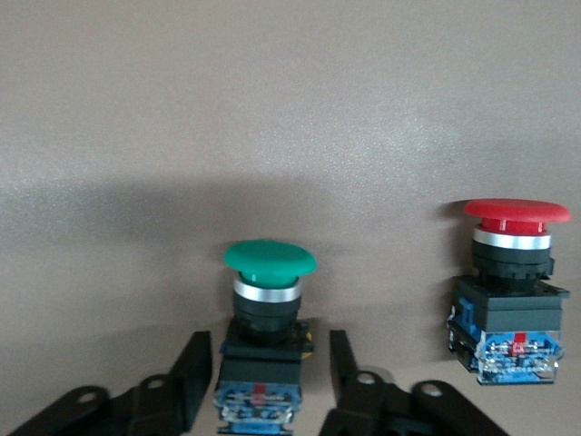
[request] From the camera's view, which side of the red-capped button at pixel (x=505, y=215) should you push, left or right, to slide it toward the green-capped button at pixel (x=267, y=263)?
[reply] right
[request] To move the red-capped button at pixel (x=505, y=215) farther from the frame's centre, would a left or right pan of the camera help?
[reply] left
